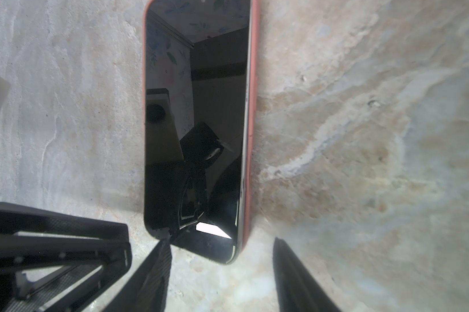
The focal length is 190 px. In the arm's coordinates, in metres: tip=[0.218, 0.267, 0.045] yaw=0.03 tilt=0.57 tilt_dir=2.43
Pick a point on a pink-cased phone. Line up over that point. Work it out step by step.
Pink-cased phone: at (254, 13)
Where the gripper would land: (234, 229)
Offset right in the picture ≈ 0.009 m
Offset up in the picture ≈ 0.112 m
Picture right, in the arm's axes = (cos(yaw), sin(yaw)) = (cos(0.03), sin(0.03)) = (1.000, 0.030)
Picture up, in the arm's axes = (-sin(yaw), cos(yaw)) = (-0.030, 1.000)
Move = offset right × picture right + offset up × picture up = 0.009 × (1.000, 0.030) + 0.112 × (-0.030, 1.000) = (0.006, 0.112) m
New position = tip + move = (0.218, 0.267) + (0.006, 0.112) = (0.224, 0.379) m
Length of the move = √(0.006² + 0.112²) = 0.112 m
Lined up before the move (within 0.02 m)? 0.112 ≥ 0.02, so no
